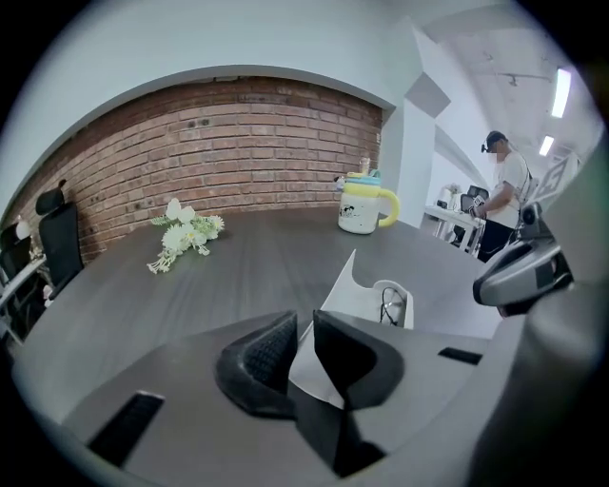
Please give distance of the surface at (333, 208) from the case at pixel (367, 290). -> About 54.7 centimeters
Is the case at pixel (367, 290) less than 9 centimeters from the camera? Write 1 for yes and 0 for no. -> 0
how far away is the surface at (267, 136) from the camera in this shot -> About 60.9 centimeters
Now find how far the surface at (306, 161) is from the surface at (254, 163). -> About 27.9 centimeters
